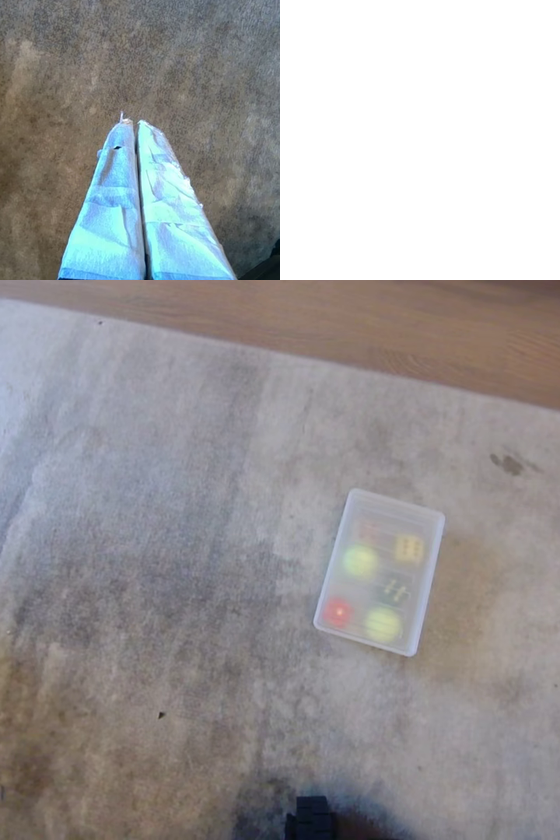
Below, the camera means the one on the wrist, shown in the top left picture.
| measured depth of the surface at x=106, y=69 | 578 mm. |
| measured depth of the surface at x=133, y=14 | 585 mm. |
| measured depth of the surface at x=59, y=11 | 569 mm. |
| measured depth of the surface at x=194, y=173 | 595 mm. |
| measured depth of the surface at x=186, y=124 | 594 mm. |
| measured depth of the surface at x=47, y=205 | 561 mm. |
